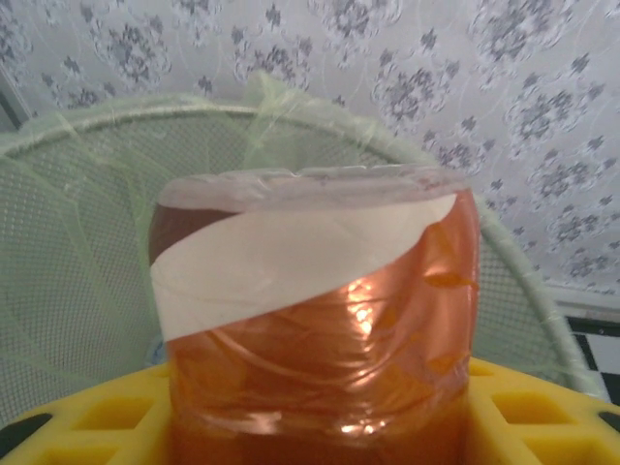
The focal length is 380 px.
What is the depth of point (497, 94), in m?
0.308
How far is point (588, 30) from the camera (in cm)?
26.5
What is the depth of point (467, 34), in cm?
27.4
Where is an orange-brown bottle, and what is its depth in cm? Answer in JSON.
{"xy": [317, 295], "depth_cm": 5.7}
